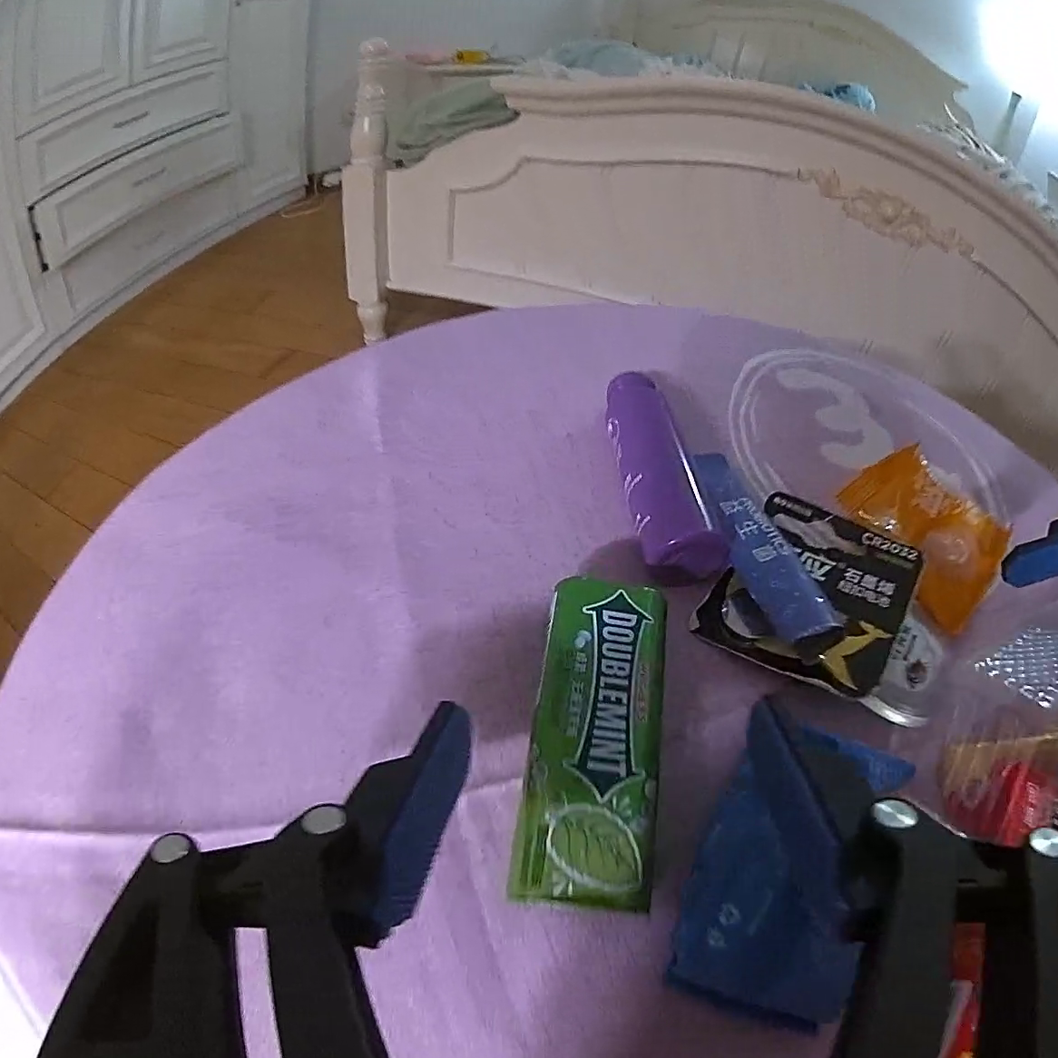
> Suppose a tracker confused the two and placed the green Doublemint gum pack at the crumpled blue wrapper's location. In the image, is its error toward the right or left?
Right.
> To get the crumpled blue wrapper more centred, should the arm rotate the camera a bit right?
Yes.
